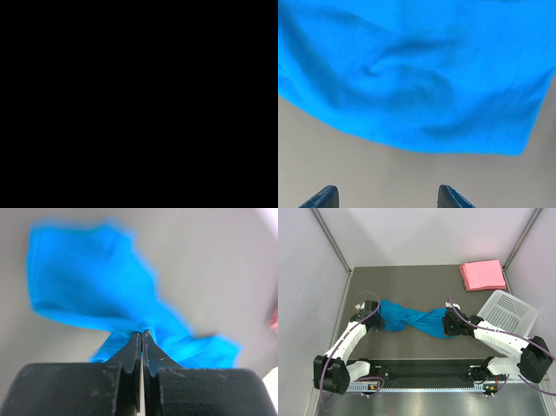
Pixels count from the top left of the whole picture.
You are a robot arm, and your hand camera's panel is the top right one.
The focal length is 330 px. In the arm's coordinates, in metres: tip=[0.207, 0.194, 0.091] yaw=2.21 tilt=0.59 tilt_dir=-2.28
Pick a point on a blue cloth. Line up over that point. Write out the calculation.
Blue cloth: pixel (404, 51)
Spot straight below the gripper: (402, 150)
Error right in the image ≈ 0.000 m
Error up in the image ≈ 0.060 m
Image right, in the arm's axes = (cos(yaw), sin(yaw)) = (cos(2.21), sin(2.21)) = (-0.597, 0.803)
Image up, in the arm's axes = (-sin(yaw), cos(yaw)) = (-0.803, -0.597)
Move = error right × image right + error up × image up = 0.000 × (-0.597, 0.803) + 0.060 × (-0.803, -0.597) = (-0.048, -0.036) m
Goal = tip + move = (0.207, 0.194) + (-0.048, -0.036) = (0.159, 0.158) m
Distance to move = √((-0.048)² + (-0.036)²) = 0.060 m
Already lined up (within 0.02 m)? 0.060 ≥ 0.02, so no
